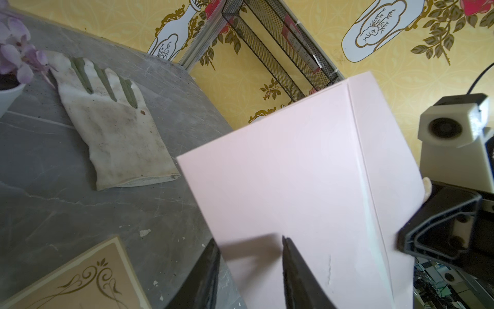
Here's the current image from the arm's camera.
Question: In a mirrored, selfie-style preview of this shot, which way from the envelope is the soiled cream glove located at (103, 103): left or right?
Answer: right

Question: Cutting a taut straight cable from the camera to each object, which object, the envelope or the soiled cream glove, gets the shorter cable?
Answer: the envelope

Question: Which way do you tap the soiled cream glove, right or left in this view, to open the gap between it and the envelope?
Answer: left

